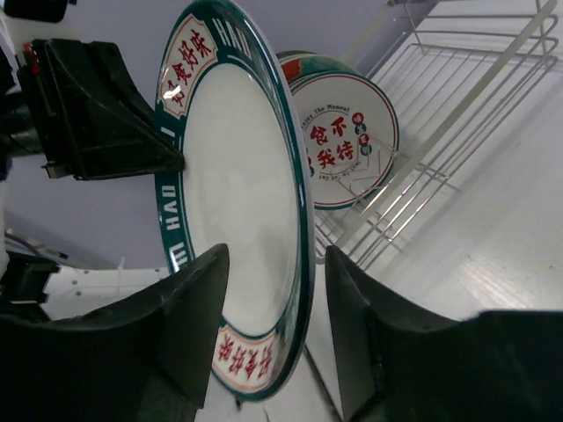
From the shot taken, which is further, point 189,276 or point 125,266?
point 125,266

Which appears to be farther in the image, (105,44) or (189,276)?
(105,44)

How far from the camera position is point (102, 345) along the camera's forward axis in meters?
0.051

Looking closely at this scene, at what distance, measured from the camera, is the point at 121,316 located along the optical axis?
7.4 cm

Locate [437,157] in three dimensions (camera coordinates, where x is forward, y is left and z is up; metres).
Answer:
(0.480, -0.216, 0.079)

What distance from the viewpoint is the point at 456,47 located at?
1.858 ft

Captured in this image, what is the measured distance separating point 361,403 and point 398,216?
433mm

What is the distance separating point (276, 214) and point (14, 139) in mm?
256

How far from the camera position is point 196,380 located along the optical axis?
0.328ft

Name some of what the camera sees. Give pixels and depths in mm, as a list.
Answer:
- lettered plate (343,141): 489 mm

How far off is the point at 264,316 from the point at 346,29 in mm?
679

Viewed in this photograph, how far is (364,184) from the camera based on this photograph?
1.674ft

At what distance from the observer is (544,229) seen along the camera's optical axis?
34.7cm

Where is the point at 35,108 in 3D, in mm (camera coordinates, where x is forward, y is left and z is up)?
(243, 176, 75)

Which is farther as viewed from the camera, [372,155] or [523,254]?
[372,155]

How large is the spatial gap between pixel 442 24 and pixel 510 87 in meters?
0.249

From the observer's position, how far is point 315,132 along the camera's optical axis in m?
0.483

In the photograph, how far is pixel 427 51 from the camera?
0.615m
